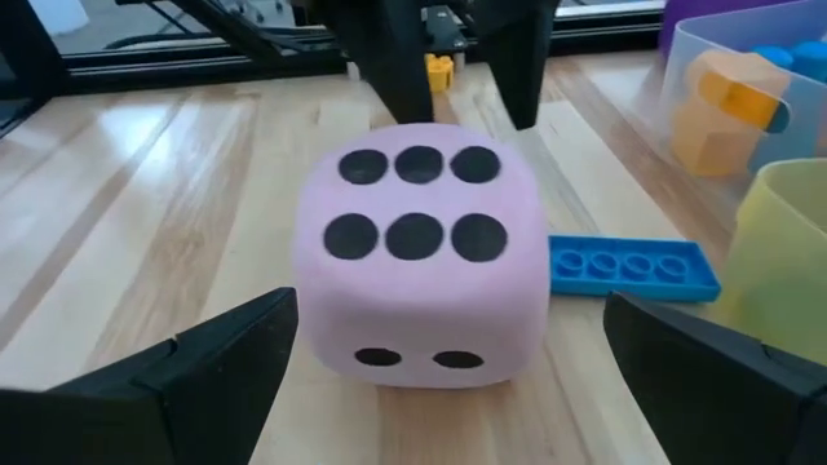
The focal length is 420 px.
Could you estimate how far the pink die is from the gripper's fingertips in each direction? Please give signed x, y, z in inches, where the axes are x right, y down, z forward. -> [-0.3, -0.2, 0.3]
